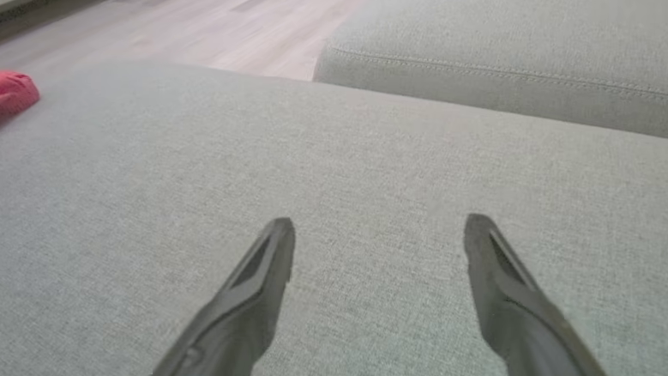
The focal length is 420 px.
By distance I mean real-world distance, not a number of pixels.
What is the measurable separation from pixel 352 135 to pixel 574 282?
18.4cm

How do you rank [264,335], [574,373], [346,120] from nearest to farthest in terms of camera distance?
[574,373], [264,335], [346,120]

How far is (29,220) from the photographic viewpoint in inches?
11.41

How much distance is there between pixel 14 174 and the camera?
34.0 centimetres

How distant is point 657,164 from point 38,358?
367 mm

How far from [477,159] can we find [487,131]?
0.045m

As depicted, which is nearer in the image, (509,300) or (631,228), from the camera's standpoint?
(509,300)

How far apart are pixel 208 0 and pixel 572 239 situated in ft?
6.859

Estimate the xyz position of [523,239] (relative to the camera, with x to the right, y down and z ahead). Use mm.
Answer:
(99, 27, 211)

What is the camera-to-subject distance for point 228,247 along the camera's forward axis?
0.239m

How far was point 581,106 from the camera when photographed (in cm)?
43.1

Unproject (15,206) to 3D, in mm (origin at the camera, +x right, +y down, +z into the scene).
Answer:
(-219, 13, 306)

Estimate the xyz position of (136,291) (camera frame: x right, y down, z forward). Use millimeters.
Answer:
(-102, 54, 227)

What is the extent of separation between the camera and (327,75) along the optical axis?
57.7 centimetres

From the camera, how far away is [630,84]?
40.9 centimetres

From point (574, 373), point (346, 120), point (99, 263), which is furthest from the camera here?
point (346, 120)

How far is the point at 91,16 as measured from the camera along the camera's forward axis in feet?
6.502

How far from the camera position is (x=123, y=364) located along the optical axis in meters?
0.196

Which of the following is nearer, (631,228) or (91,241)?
(631,228)

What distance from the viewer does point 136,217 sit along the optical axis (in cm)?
27.2

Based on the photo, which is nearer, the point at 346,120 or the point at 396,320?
the point at 396,320

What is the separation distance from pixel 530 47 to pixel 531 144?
0.774ft

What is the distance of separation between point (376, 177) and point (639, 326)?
161 mm
